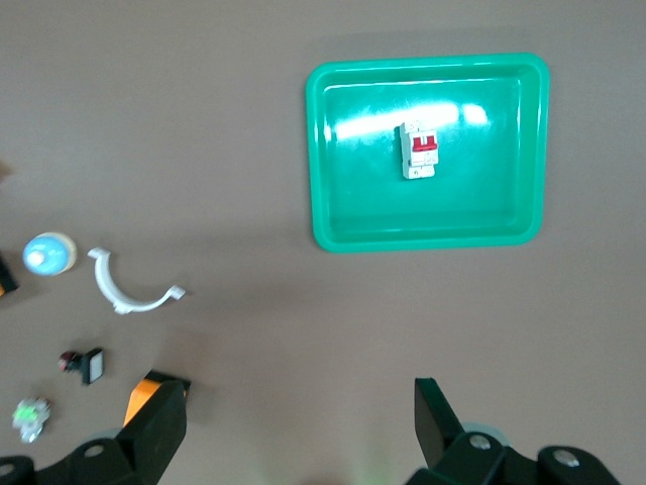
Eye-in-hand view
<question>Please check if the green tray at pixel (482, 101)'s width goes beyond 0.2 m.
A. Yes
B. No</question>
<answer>A</answer>
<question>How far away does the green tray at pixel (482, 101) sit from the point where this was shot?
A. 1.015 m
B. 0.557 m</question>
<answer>B</answer>
